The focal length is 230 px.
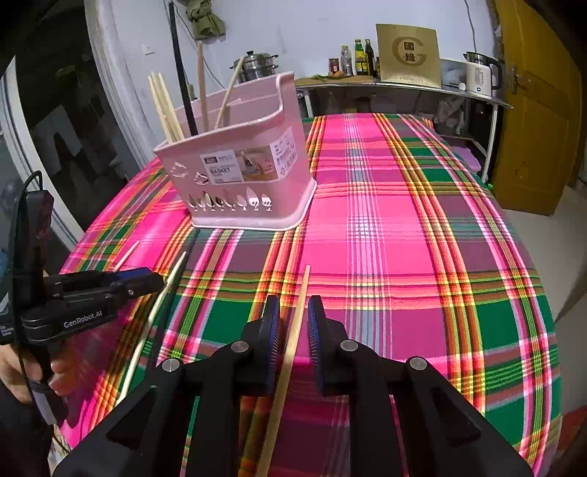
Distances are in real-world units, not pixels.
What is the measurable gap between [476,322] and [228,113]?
27.8cm

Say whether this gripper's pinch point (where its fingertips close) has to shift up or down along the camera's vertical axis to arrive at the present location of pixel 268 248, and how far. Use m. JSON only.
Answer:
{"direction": "up", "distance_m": 0.034}

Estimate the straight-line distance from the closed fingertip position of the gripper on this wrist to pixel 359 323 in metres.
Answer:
0.049

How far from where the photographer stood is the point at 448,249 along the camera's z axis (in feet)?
0.529

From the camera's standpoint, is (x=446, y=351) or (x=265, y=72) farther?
(x=265, y=72)

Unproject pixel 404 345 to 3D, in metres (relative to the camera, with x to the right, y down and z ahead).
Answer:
(0.073, 0.064, 0.123)

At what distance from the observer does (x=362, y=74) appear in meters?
1.032

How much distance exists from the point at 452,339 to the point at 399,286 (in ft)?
0.192

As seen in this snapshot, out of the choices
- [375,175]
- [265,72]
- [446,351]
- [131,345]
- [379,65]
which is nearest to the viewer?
[446,351]

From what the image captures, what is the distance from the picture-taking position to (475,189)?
0.201 metres

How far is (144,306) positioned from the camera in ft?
0.624

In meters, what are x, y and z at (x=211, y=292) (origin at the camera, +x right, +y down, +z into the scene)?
(-0.071, 0.041, 0.186)

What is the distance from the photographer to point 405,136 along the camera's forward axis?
33.2 centimetres

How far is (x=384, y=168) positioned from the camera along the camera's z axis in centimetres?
26.6

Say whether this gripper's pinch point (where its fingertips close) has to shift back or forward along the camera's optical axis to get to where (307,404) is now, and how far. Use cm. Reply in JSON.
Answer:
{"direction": "back", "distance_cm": 1.8}

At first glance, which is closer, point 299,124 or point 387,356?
point 387,356

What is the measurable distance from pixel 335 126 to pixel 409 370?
0.466 meters

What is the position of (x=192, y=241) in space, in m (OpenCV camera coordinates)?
(-0.115, -0.005, 0.243)

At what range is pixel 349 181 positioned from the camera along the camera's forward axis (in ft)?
0.852

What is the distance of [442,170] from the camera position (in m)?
0.238

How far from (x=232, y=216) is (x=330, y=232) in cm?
10.5

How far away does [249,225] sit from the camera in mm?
233

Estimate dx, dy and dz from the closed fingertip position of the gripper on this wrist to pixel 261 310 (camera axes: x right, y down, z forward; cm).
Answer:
(-2.4, 1.2, 3.5)

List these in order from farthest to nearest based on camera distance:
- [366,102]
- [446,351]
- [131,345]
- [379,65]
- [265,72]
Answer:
[366,102] → [265,72] → [379,65] → [131,345] → [446,351]

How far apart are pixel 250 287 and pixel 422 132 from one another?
16.07 inches

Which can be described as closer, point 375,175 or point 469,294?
point 469,294

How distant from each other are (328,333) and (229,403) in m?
0.051
